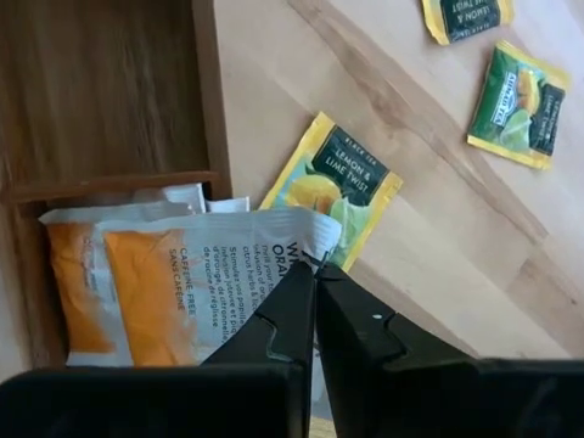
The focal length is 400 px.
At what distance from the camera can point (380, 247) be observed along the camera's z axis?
0.236 meters

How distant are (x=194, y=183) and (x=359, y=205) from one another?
0.109 m

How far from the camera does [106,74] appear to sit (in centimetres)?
16.6

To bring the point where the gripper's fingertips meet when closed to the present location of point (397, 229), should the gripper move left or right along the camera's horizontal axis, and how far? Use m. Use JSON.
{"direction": "right", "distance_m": 0.055}

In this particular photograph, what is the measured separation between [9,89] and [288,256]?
0.452 ft

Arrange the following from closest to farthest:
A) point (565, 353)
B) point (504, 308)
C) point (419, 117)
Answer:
1. point (419, 117)
2. point (504, 308)
3. point (565, 353)

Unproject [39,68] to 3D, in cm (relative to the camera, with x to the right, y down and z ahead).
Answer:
(-10.4, -6.2, 15.9)

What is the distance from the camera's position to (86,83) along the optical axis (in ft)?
0.539

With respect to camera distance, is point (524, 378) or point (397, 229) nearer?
point (524, 378)

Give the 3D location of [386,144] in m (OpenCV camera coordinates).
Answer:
(0.054, -0.043, 0.228)

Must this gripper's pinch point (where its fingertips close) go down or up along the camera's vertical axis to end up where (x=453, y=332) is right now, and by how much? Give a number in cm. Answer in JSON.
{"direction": "down", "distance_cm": 5.8}

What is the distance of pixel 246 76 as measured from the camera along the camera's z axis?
193mm

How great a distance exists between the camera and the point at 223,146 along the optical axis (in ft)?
0.605

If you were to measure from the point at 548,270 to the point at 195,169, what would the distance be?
0.871ft

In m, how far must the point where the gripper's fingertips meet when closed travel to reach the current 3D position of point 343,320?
0.033

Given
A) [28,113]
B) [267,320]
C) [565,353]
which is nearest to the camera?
[267,320]

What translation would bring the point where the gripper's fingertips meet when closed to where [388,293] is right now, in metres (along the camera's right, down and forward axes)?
(0.051, 0.027, 0.133)

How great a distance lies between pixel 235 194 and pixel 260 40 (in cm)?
7.6

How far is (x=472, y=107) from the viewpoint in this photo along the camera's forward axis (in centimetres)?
24.7

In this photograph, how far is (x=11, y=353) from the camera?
17.2 cm

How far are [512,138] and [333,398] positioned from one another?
23.7cm

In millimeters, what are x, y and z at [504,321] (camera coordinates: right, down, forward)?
(151, 73, 284)

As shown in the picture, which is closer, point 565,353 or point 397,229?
point 397,229

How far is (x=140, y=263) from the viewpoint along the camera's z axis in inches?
4.52

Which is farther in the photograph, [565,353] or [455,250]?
[565,353]

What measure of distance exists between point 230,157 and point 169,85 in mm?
43

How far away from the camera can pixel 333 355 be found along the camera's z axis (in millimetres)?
84
